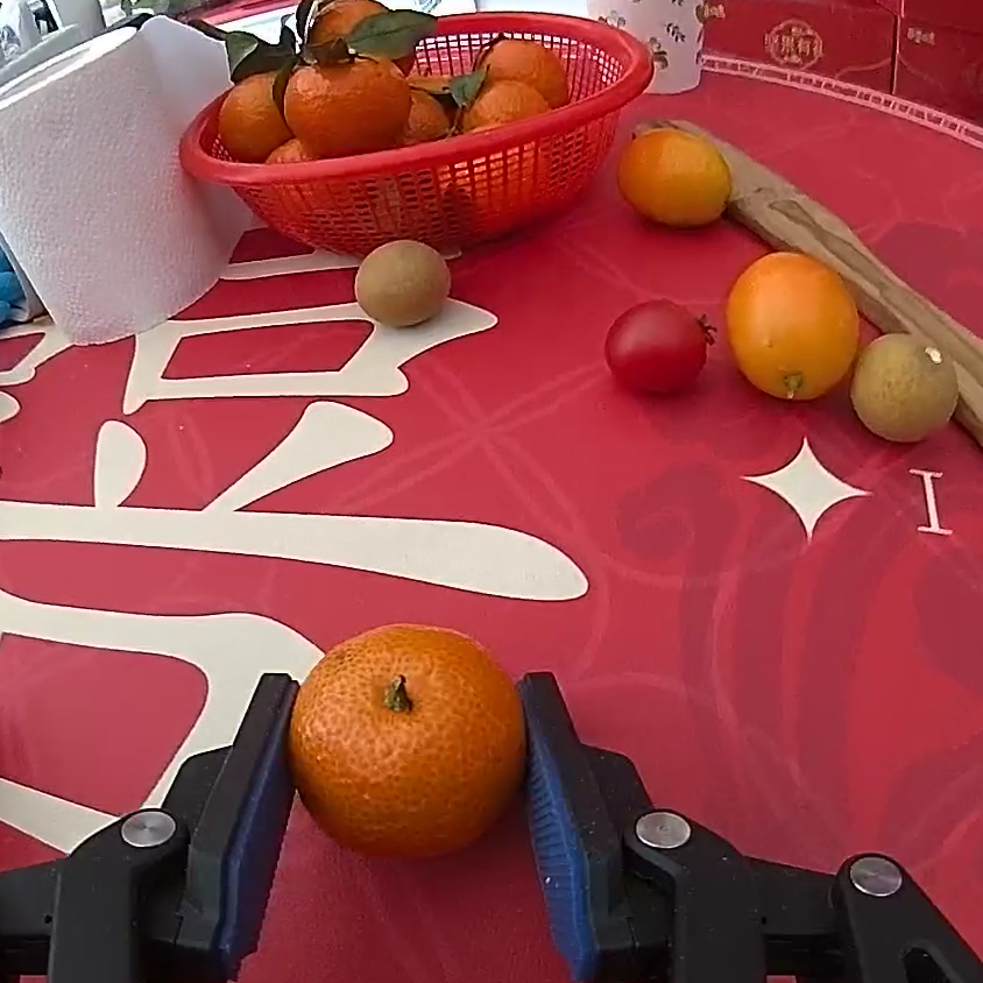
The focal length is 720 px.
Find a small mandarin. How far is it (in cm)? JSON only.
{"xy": [405, 737], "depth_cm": 9.3}
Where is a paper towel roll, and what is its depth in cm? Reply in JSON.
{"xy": [100, 176], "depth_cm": 19.8}
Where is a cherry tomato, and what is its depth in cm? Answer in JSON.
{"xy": [657, 347], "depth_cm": 15.7}
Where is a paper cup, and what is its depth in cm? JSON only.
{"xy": [638, 0], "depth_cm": 25.1}
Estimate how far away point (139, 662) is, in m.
0.153
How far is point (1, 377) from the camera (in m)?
0.250
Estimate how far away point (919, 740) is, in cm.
10.4
